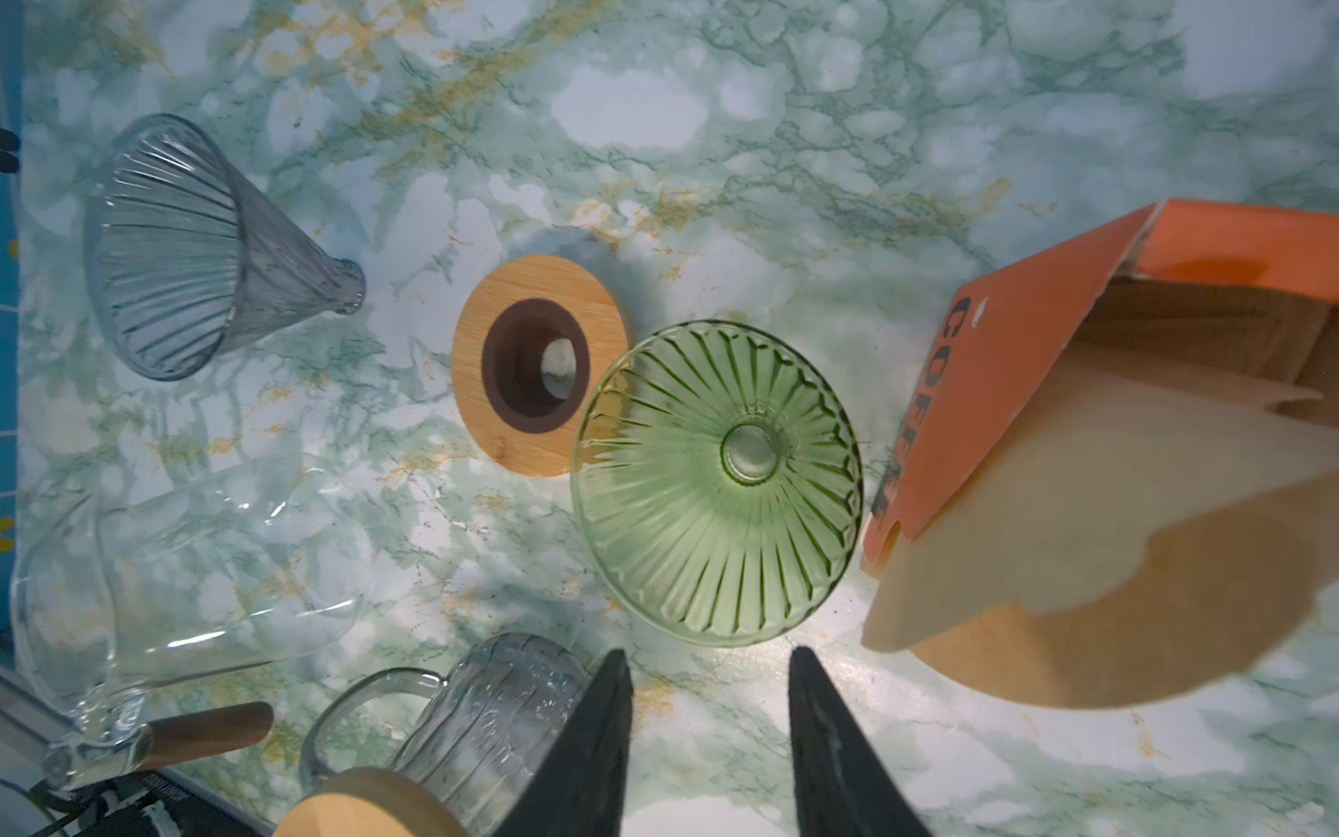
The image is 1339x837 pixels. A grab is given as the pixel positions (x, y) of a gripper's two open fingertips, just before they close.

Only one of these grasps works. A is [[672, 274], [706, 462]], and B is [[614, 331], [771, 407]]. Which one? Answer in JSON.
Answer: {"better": "A", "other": "slips"}

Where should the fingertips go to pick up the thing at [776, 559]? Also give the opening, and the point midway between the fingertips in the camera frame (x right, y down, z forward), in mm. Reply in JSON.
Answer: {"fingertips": [[731, 450], [749, 300]], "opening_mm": 51, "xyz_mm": [12, -11, 170]}

